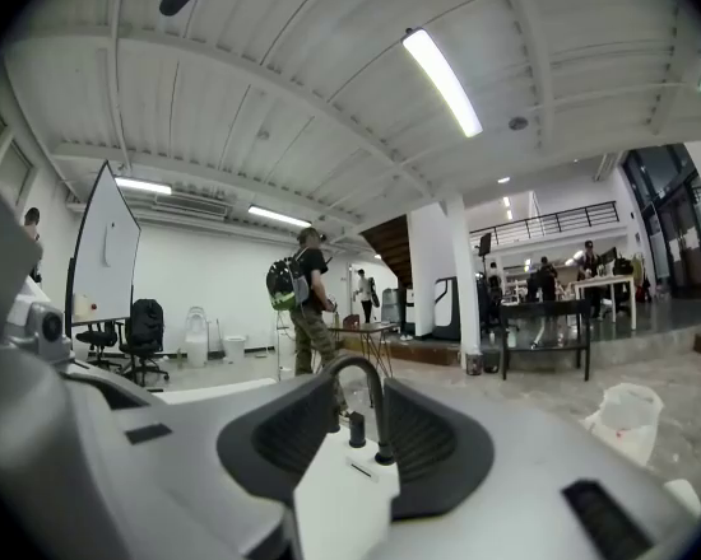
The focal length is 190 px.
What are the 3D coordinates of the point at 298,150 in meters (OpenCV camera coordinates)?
(-0.681, -1.673, 2.180)

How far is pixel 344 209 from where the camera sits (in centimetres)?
381.2

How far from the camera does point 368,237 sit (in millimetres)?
4670

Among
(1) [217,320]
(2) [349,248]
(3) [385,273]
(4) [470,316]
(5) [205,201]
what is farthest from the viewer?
(3) [385,273]

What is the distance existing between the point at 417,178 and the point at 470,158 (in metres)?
0.839

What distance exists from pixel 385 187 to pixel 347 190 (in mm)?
656

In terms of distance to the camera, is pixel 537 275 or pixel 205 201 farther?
pixel 537 275

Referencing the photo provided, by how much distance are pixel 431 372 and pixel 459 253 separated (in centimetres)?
172.4

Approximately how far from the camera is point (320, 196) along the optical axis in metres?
3.305

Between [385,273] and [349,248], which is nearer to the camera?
[349,248]

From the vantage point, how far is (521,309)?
5.399ft

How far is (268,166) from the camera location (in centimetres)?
241.3

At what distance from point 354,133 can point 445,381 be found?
3037 millimetres

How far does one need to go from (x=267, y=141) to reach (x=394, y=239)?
3.309m

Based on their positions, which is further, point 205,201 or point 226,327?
point 226,327

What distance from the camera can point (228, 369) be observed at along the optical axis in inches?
105.36

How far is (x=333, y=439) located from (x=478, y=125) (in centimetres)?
247.5

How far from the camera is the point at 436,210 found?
416.8 cm

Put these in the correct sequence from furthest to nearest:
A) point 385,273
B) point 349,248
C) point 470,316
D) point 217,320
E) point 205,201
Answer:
1. point 385,273
2. point 349,248
3. point 217,320
4. point 205,201
5. point 470,316

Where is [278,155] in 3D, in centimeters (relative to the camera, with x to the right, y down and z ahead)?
(-97.5, -165.7, 223.3)

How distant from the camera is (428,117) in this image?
163.6 centimetres

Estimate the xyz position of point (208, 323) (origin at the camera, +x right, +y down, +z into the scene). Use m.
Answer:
(-2.864, 0.878, 3.343)

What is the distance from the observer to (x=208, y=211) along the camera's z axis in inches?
114.06
